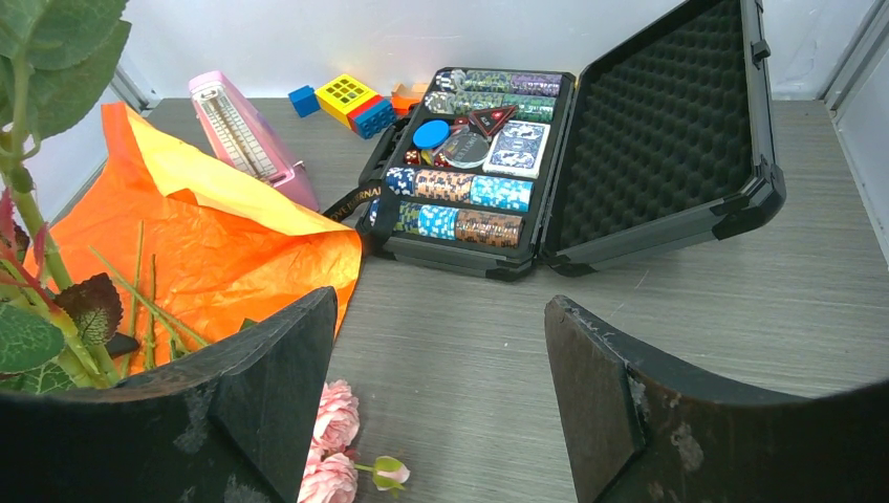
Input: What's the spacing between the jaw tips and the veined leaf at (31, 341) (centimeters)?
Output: 11.9
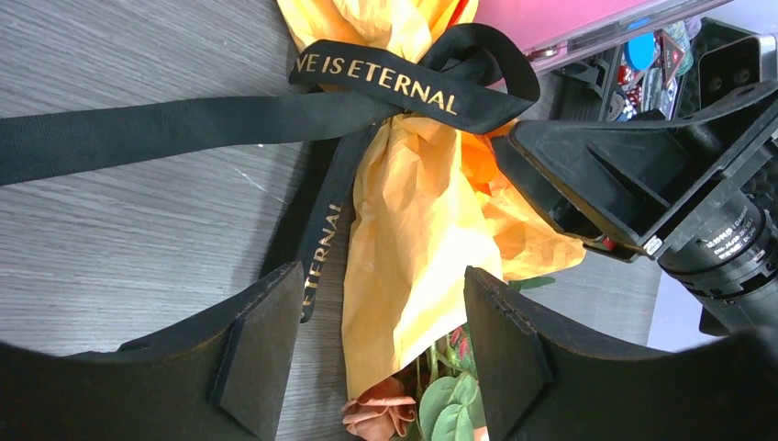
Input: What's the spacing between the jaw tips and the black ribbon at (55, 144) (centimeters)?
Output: 14.6
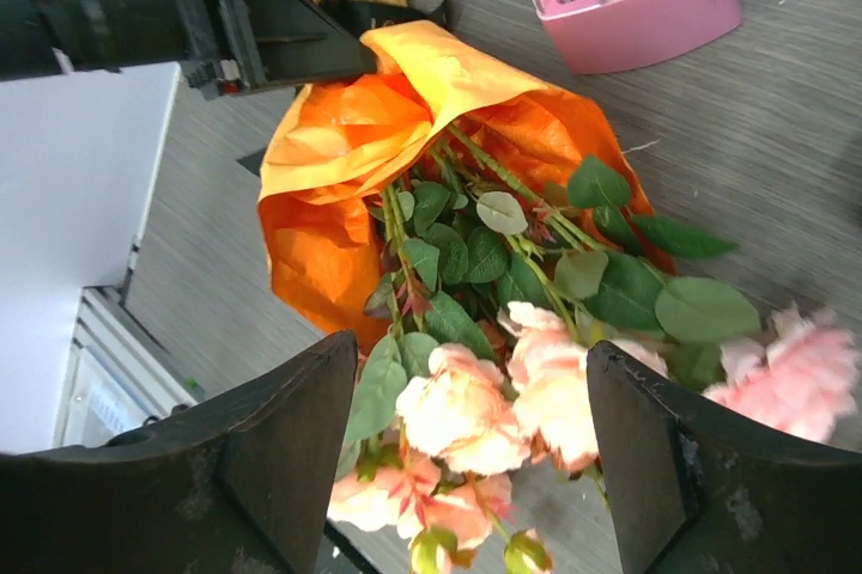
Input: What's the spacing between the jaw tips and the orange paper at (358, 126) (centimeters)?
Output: 19.2
